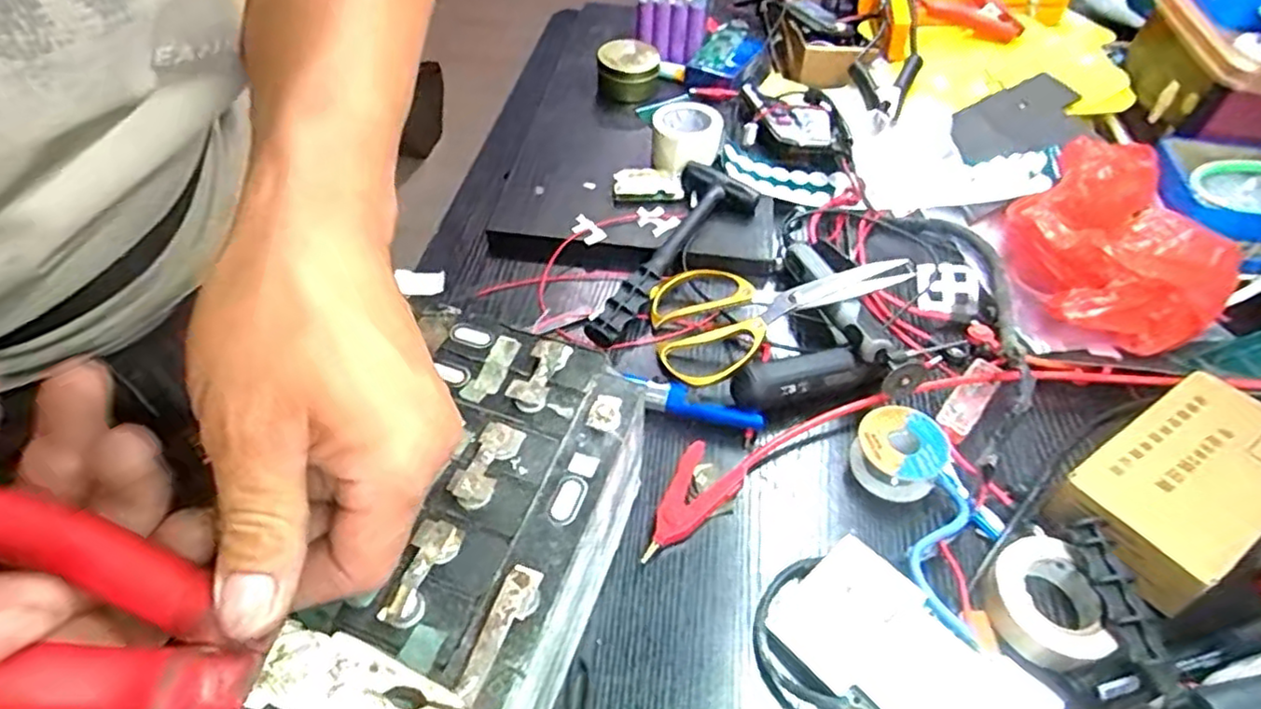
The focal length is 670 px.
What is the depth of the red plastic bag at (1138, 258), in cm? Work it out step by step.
Edges: (1061, 150), (1216, 320)
Real span ≈ 17.4 cm
Span in pixels = √((1216 - 1061)² + (320 - 150)²) = 230 px
Depth = focal length × real span / span in pixels = 670 × 17.4 / 230 = 50.7 cm
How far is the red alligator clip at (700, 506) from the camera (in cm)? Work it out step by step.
Edges: (703, 456), (640, 559)
Real span ≈ 7.4 cm
Span in pixels = √((703 - 640)² + (559 - 456)²) = 121 px
Depth = focal length × real span / span in pixels = 670 × 7.4 / 121 = 41.0 cm
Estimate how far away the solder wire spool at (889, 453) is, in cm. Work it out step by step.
Edges: (892, 405), (892, 502)
Real span ≈ 6.2 cm
Span in pixels = 502 - 405 = 97 px
Depth = focal length × real span / span in pixels = 670 × 6.2 / 97 = 42.8 cm
